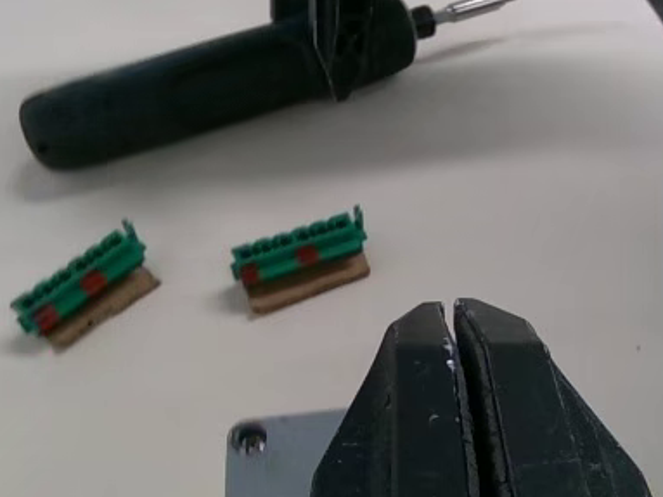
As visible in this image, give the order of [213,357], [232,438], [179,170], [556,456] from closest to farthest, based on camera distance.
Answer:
1. [556,456]
2. [232,438]
3. [213,357]
4. [179,170]

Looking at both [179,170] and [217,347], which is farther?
[179,170]

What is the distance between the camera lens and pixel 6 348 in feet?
0.745

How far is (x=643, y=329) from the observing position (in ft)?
0.661

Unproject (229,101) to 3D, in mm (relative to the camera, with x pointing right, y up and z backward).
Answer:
(-42, 60, -286)

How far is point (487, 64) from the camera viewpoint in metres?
0.309

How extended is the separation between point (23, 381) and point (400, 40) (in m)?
0.190

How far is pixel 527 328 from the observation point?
3.02 inches

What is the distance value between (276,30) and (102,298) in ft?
0.414

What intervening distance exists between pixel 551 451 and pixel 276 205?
205 millimetres

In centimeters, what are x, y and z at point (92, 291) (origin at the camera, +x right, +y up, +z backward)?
(-7.7, -1.4, -22.7)

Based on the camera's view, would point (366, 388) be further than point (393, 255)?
No

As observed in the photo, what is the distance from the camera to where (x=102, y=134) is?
0.279m

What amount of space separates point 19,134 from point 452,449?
0.971 feet

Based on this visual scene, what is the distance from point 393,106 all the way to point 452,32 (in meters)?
0.068

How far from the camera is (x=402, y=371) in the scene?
7.2 centimetres

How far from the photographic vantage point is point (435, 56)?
0.316 metres

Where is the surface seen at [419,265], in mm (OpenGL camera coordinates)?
(30, -6, -231)

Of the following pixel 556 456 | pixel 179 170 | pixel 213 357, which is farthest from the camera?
pixel 179 170

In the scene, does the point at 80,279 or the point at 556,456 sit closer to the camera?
the point at 556,456

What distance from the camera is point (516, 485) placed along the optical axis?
0.058 metres

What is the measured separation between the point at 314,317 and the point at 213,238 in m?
0.054

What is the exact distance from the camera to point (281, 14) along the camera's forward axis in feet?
0.946
